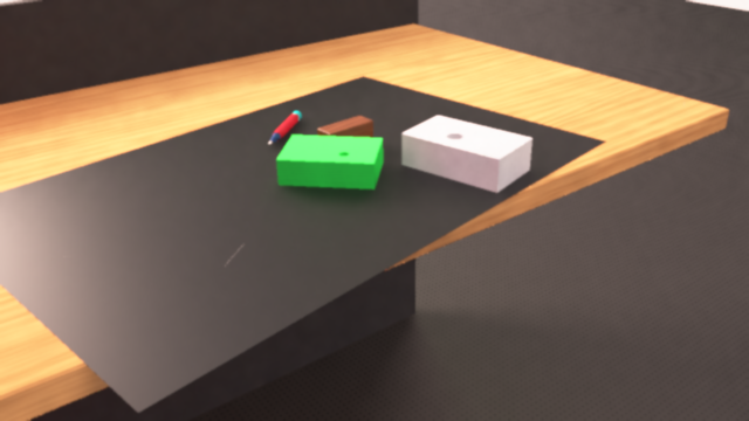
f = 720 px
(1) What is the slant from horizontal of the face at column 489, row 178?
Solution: 90 deg
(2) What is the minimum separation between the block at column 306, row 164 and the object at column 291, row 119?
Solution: 2 inches
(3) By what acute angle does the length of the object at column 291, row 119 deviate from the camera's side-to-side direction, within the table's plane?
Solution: 76 deg
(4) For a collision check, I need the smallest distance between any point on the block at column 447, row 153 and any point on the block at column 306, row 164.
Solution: 1 inch
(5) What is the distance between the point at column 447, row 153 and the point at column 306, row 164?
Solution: 6 inches
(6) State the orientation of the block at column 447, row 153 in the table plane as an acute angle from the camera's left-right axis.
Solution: 38 deg
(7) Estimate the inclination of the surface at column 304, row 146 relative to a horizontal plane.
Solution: 0 deg
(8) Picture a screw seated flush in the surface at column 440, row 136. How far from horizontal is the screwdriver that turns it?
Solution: 89 deg
